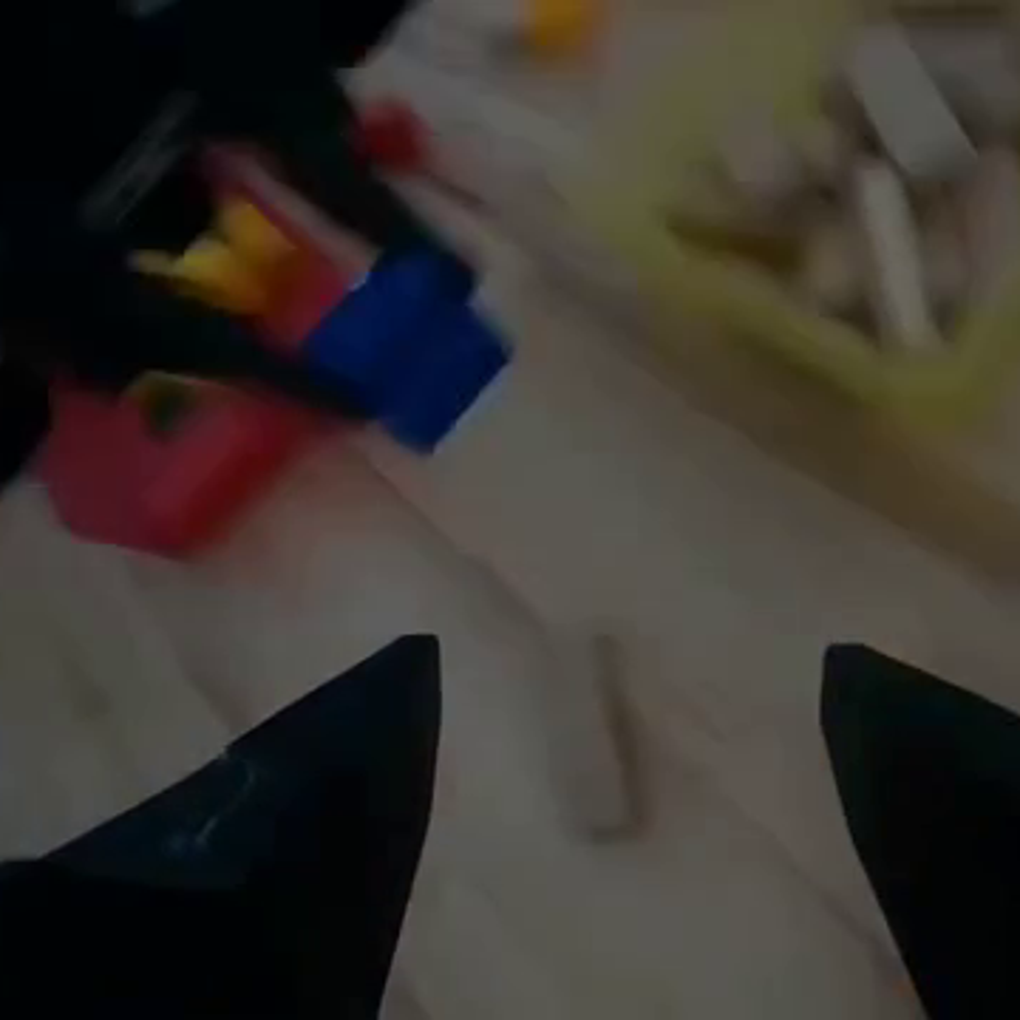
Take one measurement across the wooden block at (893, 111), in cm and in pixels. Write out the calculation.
Physical span ≈ 2.7 cm
Endpoints: (870, 125), (936, 87)
Span in pixels = √((936 − 870)² + (125 − 87)²) = 76 px
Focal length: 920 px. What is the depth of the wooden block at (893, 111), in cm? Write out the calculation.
Depth = focal length × physical span / span in pixels = 920 × 2.7 / 76 = 32.7 cm
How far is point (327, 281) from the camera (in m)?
0.46
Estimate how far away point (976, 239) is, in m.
0.34
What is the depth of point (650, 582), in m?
0.37
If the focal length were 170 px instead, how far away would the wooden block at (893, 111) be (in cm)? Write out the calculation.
Depth = focal length × physical span / span in pixels = 170 × 2.7 / 76 = 6.0 cm
